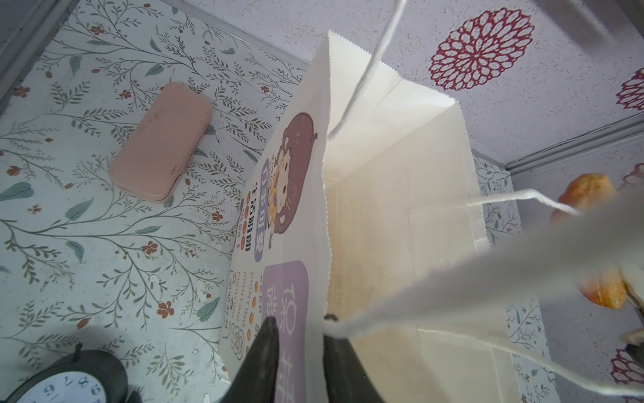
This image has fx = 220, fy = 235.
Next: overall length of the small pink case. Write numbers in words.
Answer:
sixteen centimetres
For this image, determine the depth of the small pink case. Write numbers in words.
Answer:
twenty-nine centimetres
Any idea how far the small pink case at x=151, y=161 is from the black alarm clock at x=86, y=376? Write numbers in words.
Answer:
twenty-two centimetres
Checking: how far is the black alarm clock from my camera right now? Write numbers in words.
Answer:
twenty-two centimetres
